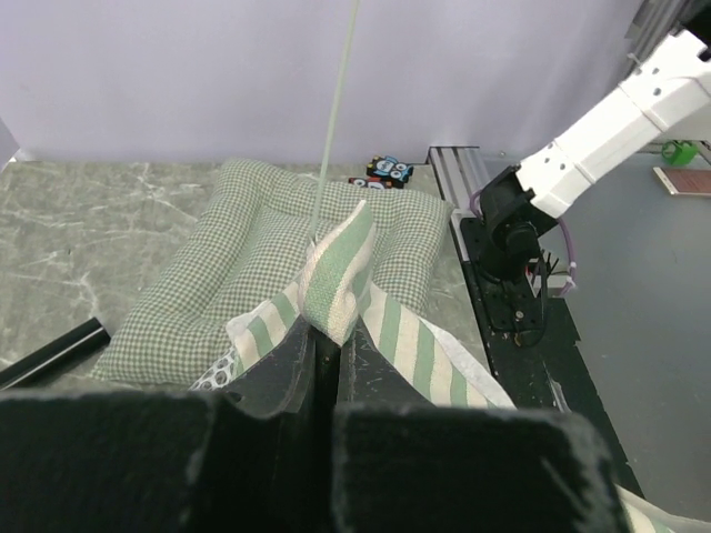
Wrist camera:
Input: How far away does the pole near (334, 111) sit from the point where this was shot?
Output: 27.6 in.
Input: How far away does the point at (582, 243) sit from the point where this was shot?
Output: 25.9 in.
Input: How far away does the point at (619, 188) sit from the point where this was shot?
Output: 29.7 in.
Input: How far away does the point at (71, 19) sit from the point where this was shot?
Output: 23.1 in.
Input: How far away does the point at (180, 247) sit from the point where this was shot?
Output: 21.9 in.
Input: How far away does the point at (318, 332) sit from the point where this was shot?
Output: 4.6 in.
